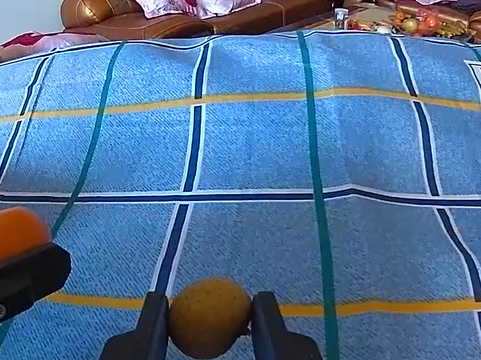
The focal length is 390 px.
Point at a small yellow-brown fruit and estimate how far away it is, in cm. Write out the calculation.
Pixel: (209, 316)
Edges: (175, 345), (241, 286)
Span in the image = sqrt((241 - 175)^2 + (345 - 286)^2) = 89 px
True span: about 2.7 cm
Distance = focal length * true span / span in the image = 390 * 2.7 / 89 = 11.8 cm
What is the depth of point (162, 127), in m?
0.27
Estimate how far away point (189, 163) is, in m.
0.26
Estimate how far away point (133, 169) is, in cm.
26.1
